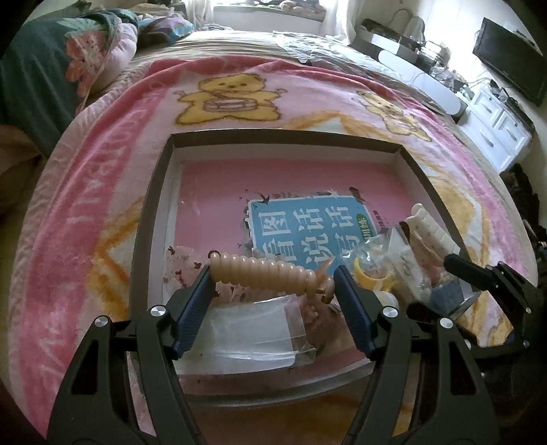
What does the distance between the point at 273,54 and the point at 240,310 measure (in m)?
0.770

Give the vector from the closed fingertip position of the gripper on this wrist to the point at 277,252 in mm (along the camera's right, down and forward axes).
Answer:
(3, -8, 38)

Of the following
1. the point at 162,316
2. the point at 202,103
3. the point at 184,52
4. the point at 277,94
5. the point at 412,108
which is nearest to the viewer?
the point at 162,316

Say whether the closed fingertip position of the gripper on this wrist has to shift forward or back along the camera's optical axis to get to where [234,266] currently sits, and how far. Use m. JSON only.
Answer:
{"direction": "back", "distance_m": 0.024}

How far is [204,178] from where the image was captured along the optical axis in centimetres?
20.5

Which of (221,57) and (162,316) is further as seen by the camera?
(221,57)

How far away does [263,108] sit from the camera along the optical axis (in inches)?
11.90

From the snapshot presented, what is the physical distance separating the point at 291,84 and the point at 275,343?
1.502 ft

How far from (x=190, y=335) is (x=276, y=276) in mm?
53

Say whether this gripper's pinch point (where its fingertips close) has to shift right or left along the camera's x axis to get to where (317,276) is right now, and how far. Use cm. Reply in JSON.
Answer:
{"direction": "right", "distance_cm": 2.5}

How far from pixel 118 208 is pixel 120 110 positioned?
0.232m

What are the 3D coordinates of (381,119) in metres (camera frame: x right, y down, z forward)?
(0.227, -0.207, 0.367)

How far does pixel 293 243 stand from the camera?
17.5 centimetres

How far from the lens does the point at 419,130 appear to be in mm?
393

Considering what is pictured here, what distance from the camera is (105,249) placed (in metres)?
0.148

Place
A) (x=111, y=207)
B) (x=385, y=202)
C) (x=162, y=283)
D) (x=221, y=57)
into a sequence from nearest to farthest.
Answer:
(x=162, y=283) < (x=111, y=207) < (x=385, y=202) < (x=221, y=57)

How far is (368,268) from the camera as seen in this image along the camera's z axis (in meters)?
0.154

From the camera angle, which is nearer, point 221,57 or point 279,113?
point 279,113

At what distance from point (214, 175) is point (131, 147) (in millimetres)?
137

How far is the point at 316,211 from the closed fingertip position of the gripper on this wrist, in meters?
0.090

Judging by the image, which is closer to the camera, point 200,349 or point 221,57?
point 200,349

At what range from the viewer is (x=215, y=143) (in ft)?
0.682

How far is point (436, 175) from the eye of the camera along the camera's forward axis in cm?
29.4

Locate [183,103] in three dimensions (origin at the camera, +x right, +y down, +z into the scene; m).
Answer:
(-0.149, -0.190, 0.290)

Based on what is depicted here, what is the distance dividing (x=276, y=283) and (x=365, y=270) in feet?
0.284

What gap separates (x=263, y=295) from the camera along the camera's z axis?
0.366ft

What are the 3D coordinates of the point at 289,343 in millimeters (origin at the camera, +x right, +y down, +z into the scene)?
(8, 65, 96)
